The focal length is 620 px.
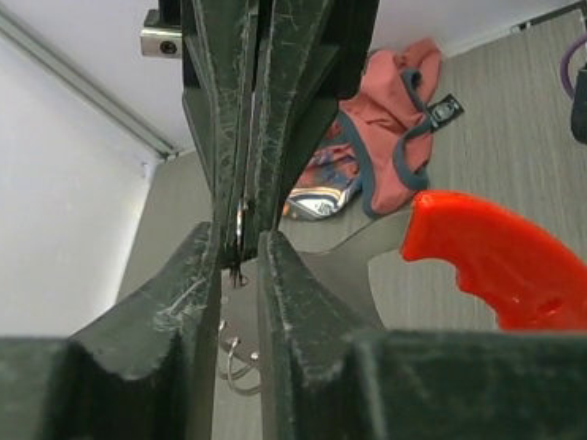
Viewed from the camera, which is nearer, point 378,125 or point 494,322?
point 494,322

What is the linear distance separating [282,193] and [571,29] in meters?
0.65

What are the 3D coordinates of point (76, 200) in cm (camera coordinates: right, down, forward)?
(-34.5, -3.1, 96.3)

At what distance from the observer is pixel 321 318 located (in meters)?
0.09

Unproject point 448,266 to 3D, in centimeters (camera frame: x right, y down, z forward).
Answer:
(15.5, 4.6, 64.3)

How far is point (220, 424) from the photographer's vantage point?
71.6 cm

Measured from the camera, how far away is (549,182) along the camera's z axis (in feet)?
2.04

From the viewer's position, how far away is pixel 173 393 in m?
0.07

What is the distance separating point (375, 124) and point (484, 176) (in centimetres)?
14.4

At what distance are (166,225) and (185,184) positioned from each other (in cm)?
7.6

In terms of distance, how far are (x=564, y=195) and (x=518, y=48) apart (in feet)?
0.70

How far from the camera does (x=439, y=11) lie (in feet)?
2.62

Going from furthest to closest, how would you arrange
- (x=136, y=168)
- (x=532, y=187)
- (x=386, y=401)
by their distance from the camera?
(x=136, y=168) → (x=532, y=187) → (x=386, y=401)

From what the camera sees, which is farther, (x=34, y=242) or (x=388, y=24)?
(x=34, y=242)

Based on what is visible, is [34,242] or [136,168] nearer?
[34,242]

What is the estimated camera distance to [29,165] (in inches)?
35.60

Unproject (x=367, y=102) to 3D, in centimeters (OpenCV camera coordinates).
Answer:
(9.0, -14.4, 75.6)

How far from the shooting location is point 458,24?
2.668 ft

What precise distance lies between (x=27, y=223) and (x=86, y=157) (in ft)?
0.53

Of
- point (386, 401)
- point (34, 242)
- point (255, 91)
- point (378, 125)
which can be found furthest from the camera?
point (34, 242)

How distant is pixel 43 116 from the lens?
0.94m

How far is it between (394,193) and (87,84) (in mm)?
575

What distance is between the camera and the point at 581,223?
0.58 m
